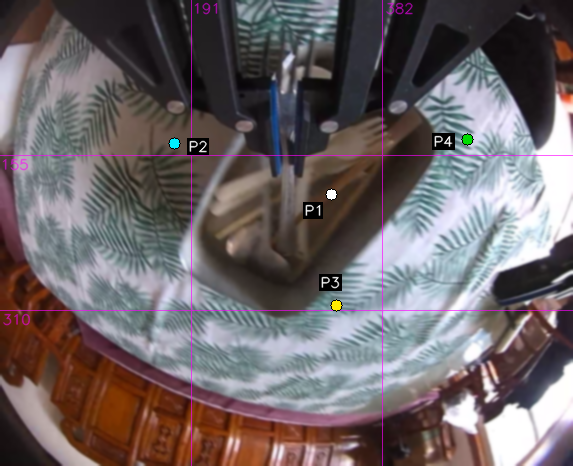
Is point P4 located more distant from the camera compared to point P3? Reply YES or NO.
NO
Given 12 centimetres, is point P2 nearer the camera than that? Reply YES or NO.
NO
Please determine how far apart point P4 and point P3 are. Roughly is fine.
25 centimetres
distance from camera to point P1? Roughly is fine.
19 centimetres
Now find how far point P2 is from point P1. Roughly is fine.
15 centimetres
